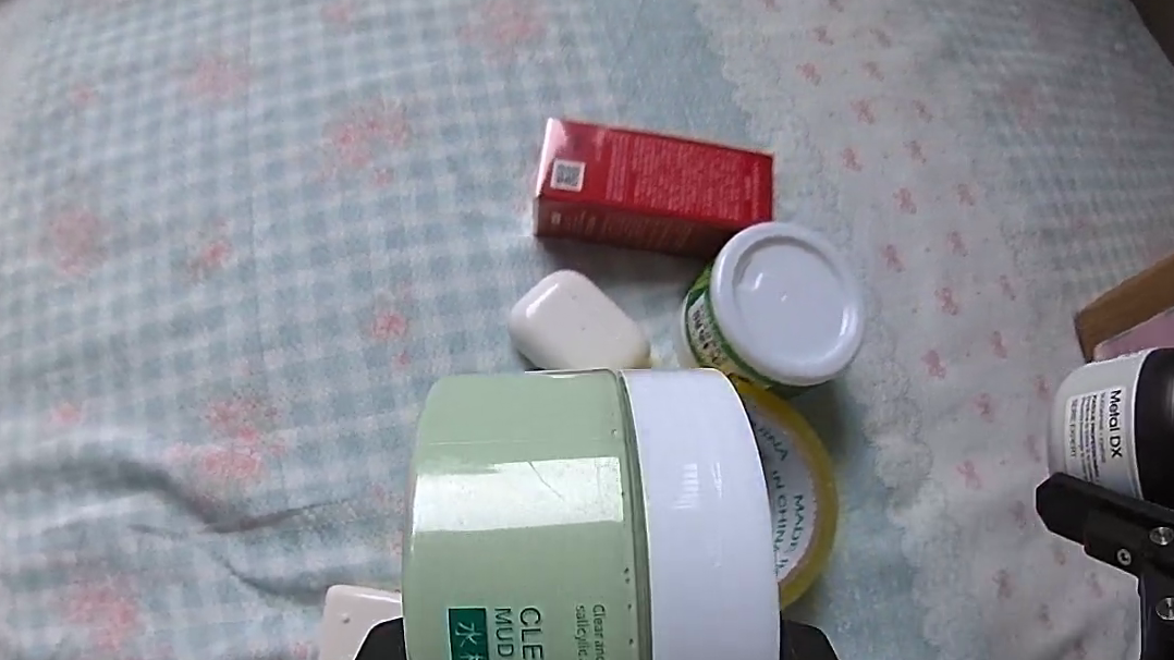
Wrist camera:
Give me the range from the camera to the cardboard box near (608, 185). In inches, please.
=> ~10.8 in.
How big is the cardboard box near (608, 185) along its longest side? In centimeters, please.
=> ~10.2 cm.
